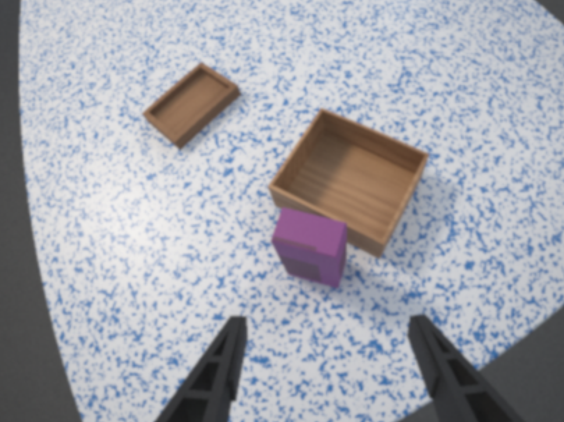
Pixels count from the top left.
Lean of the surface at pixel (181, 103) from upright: 89°
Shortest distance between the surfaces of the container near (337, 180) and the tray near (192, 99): 84mm
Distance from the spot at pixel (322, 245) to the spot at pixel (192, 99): 210mm
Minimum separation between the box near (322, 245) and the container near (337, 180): 12mm
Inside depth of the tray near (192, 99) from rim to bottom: 8mm
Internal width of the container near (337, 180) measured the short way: 69mm
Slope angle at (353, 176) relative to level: 0°
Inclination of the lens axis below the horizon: 65°
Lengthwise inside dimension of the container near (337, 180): 81mm
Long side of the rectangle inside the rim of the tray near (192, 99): 64mm
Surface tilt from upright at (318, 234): 90°
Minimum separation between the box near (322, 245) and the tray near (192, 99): 133mm
